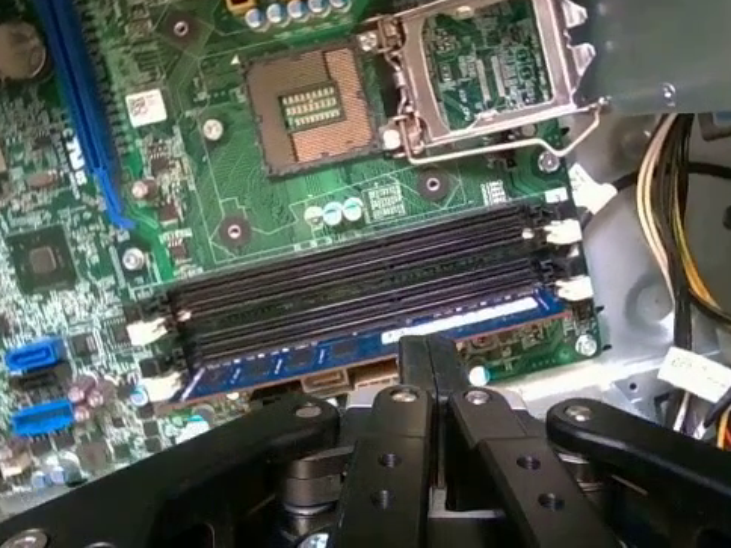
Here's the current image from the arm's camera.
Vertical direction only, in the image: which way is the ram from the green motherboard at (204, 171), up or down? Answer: Down.
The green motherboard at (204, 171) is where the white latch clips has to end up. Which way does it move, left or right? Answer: Left.
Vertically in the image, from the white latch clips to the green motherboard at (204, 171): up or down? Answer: Up.
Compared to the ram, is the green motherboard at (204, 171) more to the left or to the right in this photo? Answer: Left.
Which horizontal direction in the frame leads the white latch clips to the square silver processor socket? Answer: Left.
